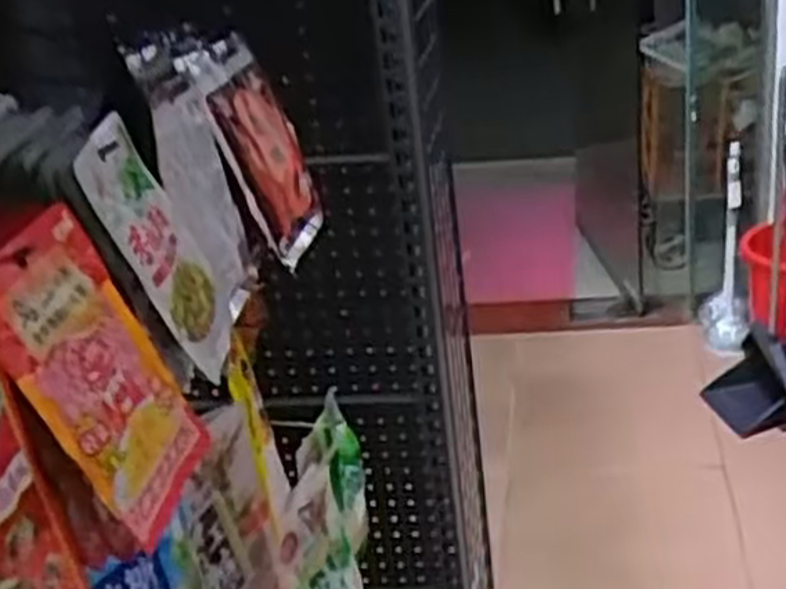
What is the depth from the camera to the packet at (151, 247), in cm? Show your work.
Edges: (88, 136), (226, 361)
Actual span parallel to the image plane ~ 15.9 cm
Span in the image = sqrt((226 - 88)**2 + (361 - 136)**2) = 264 px
Focal length ~ 1050 px
Depth = focal length * actual span / span in the image = 1050 * 15.9 / 264 = 63.2 cm
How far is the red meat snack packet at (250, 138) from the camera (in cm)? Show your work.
Edges: (198, 40), (304, 256)
Actual span parallel to the image plane ~ 19.1 cm
Span in the image = sqrt((304 - 198)**2 + (256 - 40)**2) = 241 px
Depth = focal length * actual span / span in the image = 1050 * 19.1 / 241 = 83.2 cm
